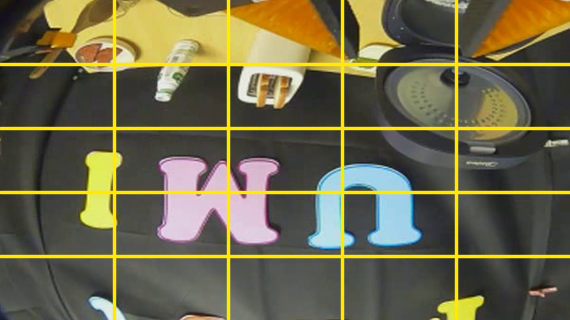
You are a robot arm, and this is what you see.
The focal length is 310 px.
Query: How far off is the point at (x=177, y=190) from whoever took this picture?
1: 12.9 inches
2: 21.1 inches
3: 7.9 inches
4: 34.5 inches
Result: 4
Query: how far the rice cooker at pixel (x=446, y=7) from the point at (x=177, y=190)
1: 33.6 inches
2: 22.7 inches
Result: 1
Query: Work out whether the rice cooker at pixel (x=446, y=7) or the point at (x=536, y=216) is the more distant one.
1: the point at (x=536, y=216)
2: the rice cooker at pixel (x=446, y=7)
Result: 1
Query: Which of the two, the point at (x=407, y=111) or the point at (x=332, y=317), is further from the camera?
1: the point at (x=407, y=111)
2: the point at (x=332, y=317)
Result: 2
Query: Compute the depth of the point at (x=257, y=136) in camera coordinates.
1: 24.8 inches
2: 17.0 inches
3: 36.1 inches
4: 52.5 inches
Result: 3
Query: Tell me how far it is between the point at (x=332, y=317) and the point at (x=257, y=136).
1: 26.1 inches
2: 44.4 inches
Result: 1
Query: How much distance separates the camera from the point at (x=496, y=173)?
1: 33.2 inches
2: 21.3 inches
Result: 1
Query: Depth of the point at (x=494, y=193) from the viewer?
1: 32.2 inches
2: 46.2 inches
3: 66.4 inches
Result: 1
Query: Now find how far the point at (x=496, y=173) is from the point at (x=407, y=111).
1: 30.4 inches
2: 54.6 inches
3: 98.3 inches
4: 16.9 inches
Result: 1
